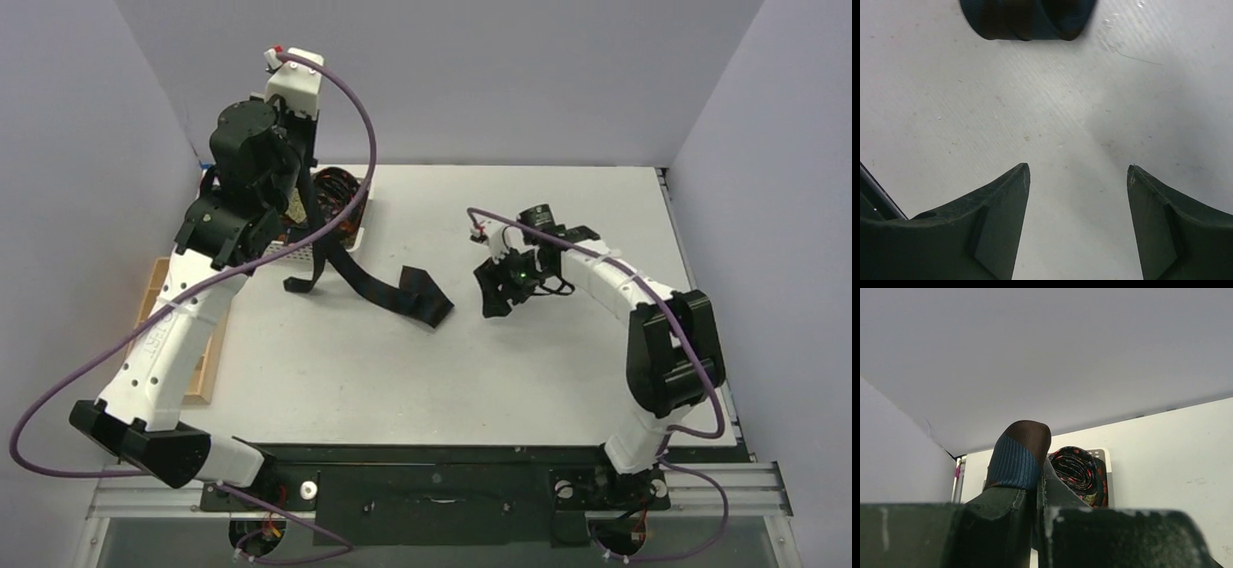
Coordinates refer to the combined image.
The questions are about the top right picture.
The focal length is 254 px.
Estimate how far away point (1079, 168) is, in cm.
22.6
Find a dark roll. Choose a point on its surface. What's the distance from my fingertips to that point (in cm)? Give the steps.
Where the fingertips would meet: at (1077, 170), depth ≈ 14.9 cm
Dark roll: at (1027, 17), depth ≈ 15.8 cm
Ahead = object depth - fingertip depth = 15.8 - 14.9 = 0.9 cm
Right of the fingertips ≈ -3.2 cm
Down from the fingertips ≈ -9.4 cm
Straight-line distance = √(ahead² + right² + down²) = √(0.9² + (-3.2)² + (-9.4)²) = 10.0 cm
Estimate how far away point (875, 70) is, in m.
0.248
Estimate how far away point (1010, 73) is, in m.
0.216
